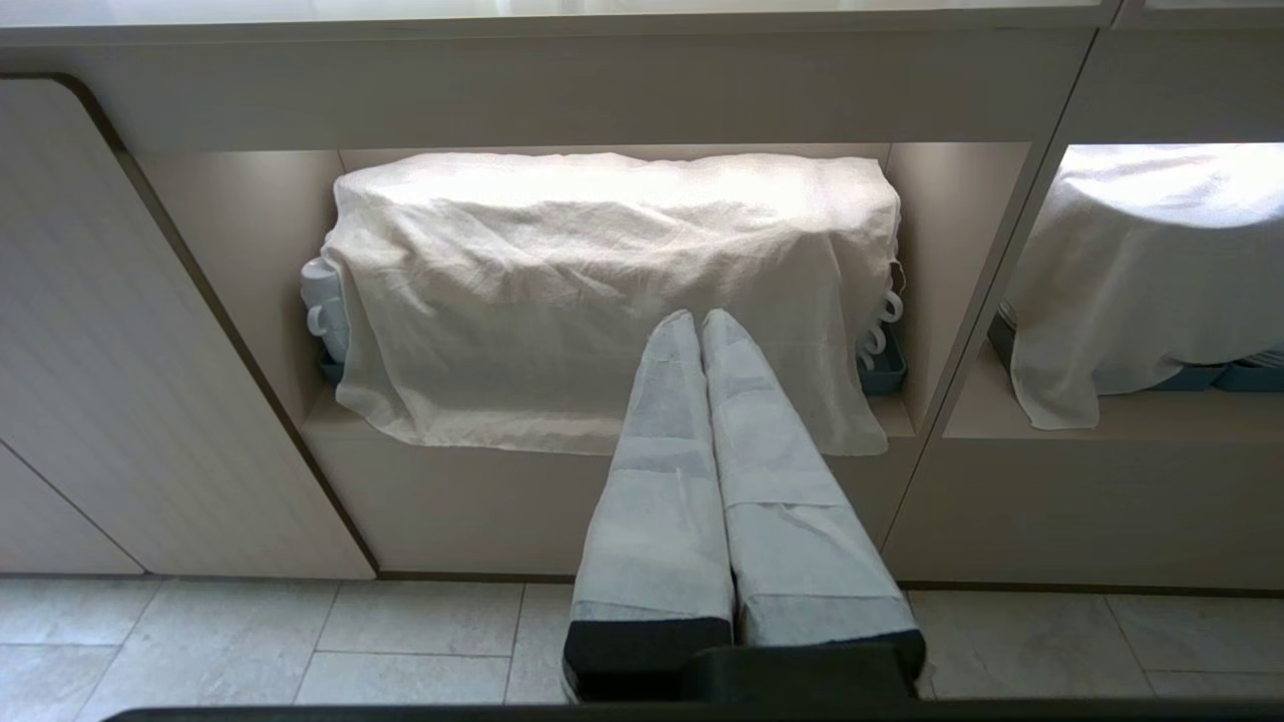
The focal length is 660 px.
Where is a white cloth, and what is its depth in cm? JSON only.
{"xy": [612, 272], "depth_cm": 81.2}
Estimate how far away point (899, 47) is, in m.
0.502
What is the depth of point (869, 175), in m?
0.861
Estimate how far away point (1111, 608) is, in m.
1.071
